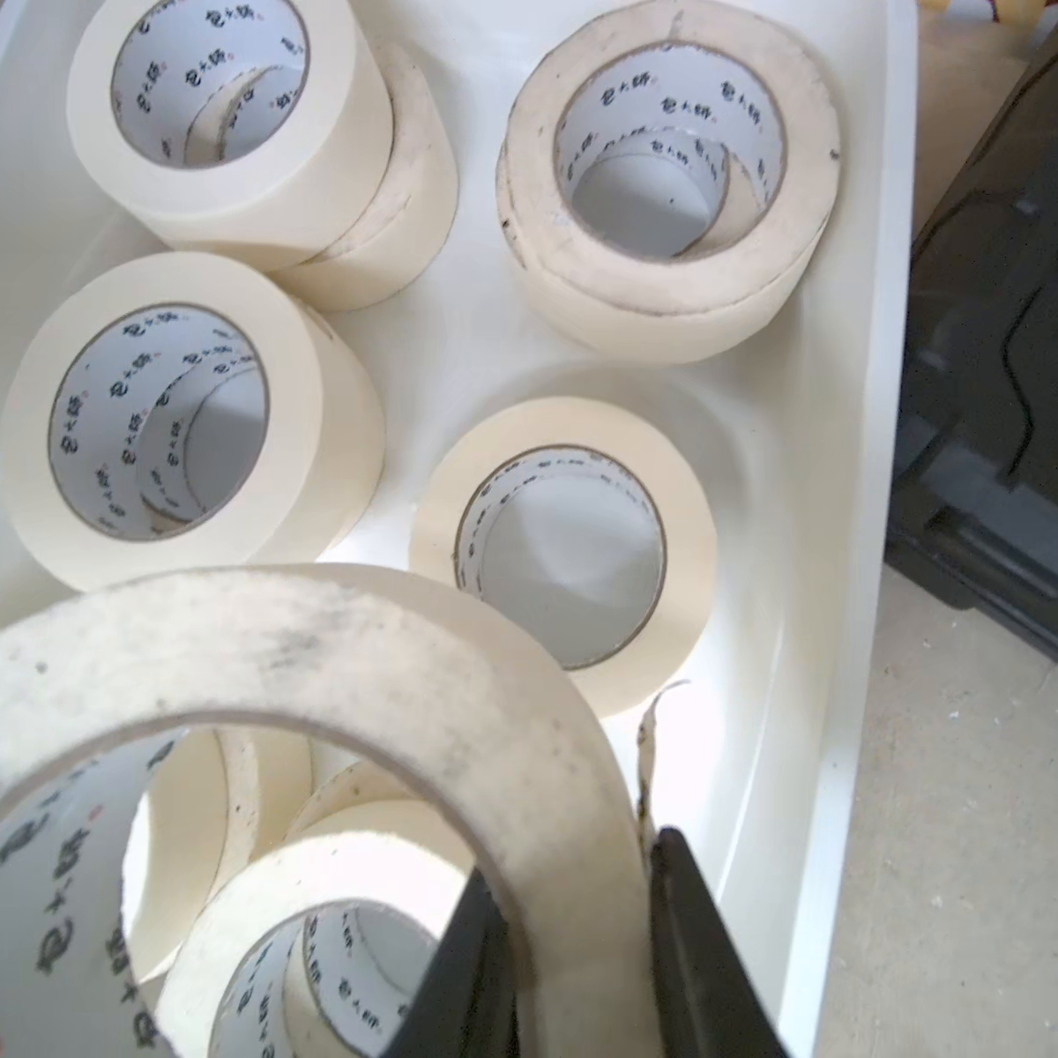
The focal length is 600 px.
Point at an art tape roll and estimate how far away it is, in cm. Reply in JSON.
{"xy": [563, 519], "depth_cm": 26.1}
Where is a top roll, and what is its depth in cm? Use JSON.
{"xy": [258, 196], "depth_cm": 21.6}
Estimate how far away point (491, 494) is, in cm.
23.9
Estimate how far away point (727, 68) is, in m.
0.21
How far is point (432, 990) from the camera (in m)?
0.07
